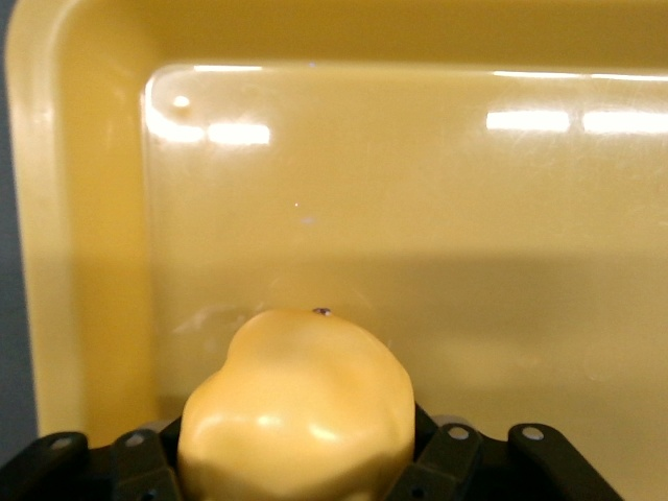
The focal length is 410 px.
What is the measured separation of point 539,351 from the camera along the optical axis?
0.515 feet

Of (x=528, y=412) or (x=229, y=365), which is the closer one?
(x=229, y=365)

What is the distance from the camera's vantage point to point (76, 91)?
0.393 feet

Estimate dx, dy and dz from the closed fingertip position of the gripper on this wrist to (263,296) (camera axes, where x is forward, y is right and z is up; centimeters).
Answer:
(-1.4, -1.7, 4.7)

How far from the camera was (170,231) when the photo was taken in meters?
0.15

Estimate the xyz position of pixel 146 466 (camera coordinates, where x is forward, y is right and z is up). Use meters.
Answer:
(0.093, -0.044, -0.049)

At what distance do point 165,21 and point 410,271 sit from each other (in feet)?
0.38

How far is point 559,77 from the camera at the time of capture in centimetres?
14.6

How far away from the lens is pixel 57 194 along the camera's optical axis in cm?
12.0

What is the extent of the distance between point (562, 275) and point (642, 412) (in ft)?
0.22

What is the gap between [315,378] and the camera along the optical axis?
0.327 ft

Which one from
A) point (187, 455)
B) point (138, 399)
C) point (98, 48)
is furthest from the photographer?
point (138, 399)

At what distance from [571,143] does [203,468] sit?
15.9 cm

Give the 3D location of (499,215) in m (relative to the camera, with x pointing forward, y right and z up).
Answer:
(0.150, 0.060, 0.015)

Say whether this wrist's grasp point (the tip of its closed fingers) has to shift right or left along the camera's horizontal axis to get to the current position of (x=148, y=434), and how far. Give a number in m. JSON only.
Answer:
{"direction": "left", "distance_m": 0.043}

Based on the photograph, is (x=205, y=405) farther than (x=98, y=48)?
No

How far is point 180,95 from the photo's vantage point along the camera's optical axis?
141 millimetres

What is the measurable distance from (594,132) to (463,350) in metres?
0.10

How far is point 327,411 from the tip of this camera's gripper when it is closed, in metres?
0.07

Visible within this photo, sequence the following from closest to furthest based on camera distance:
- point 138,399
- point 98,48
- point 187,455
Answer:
point 187,455 → point 98,48 → point 138,399

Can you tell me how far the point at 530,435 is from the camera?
0.352 ft

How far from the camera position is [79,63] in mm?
119

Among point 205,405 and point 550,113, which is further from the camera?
point 550,113

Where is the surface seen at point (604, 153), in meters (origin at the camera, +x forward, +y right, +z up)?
(0.149, 0.100, 0.038)

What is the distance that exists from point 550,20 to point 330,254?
0.10 meters

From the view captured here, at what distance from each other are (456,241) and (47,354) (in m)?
0.14
